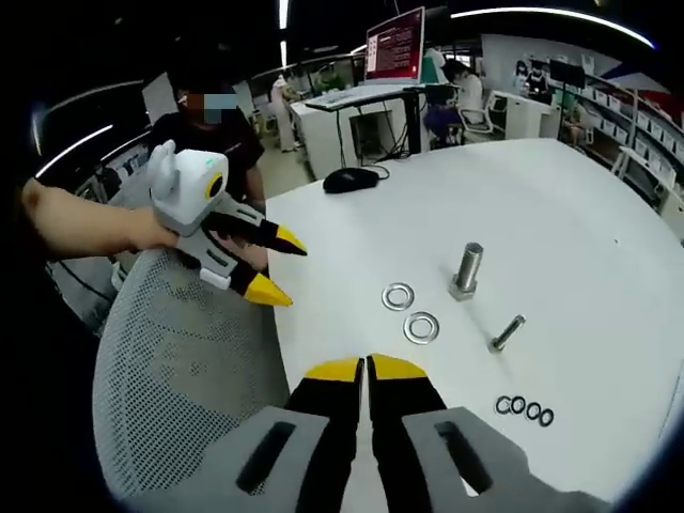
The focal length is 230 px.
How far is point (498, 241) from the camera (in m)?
0.28
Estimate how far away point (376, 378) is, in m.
0.09
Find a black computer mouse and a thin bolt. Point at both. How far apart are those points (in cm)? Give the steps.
Black computer mouse: at (347, 179), depth ≈ 42.3 cm
Thin bolt: at (499, 341), depth ≈ 16.8 cm
Gap in the image plane ≈ 27.4 cm
Depth gap = 42.3 − 16.8 = 25.5 cm
Straight-line distance = √(gap in the image plane² + depth gap²) = √(27.4² + 25.5²) = 37.4 cm
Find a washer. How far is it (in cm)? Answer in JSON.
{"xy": [421, 315], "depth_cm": 22.5}
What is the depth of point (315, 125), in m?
1.76
